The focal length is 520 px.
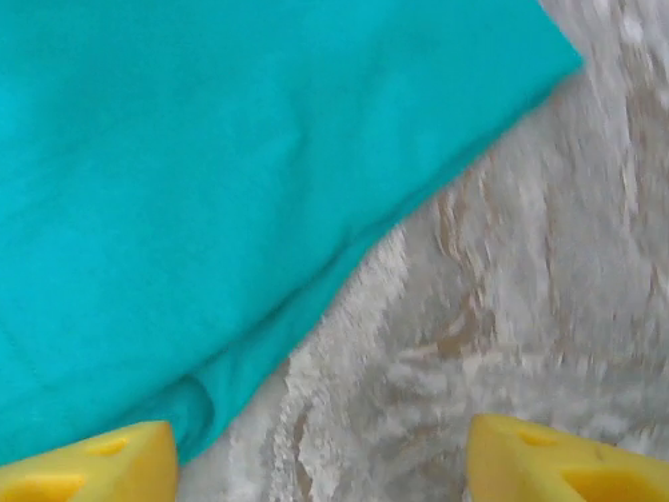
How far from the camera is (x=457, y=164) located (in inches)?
8.96

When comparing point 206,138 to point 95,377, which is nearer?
point 95,377

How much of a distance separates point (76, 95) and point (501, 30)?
18.5 centimetres

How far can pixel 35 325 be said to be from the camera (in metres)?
0.175

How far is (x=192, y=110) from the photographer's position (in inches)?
7.97

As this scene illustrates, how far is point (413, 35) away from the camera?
0.232m

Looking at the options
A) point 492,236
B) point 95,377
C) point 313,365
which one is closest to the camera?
point 95,377

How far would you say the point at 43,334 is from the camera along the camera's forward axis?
175 millimetres

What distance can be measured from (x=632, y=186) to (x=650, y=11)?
0.099 metres

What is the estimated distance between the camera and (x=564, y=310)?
230 millimetres

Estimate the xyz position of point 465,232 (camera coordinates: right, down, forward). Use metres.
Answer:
(0.056, -0.008, 0.226)

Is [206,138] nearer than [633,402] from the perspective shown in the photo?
Yes

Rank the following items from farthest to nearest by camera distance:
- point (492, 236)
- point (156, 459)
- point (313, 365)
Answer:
1. point (492, 236)
2. point (313, 365)
3. point (156, 459)

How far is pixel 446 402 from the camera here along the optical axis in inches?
8.29

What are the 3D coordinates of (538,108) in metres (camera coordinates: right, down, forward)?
(0.096, -0.067, 0.247)

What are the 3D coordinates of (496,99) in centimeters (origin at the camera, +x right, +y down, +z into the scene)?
(7.2, -6.8, 23.4)

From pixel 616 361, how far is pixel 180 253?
0.191 meters

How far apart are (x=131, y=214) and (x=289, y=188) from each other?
0.060 m

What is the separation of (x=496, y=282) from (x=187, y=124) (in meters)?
0.143

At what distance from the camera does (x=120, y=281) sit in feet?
0.603

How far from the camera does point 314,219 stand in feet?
0.675

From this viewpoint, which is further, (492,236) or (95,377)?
(492,236)

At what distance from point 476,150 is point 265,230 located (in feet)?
0.332
